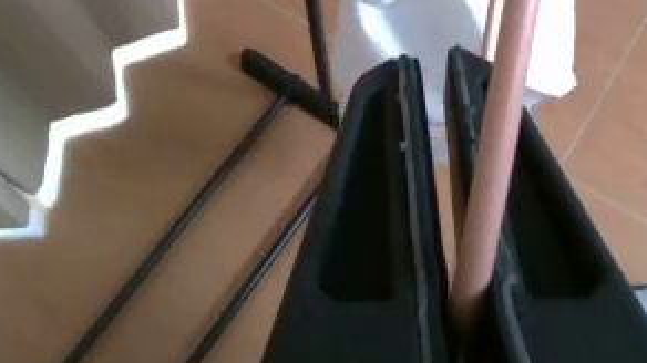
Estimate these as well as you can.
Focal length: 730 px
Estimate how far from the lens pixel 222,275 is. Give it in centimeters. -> Roughly 126.9 cm.
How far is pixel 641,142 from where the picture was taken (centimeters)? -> Roughly 129.3 cm.
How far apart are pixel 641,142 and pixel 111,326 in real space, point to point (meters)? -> Roughly 0.984 m.
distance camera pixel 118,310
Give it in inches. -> Roughly 49.2 in.
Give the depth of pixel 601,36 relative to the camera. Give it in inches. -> Roughly 54.1 in.
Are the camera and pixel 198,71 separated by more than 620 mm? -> Yep.
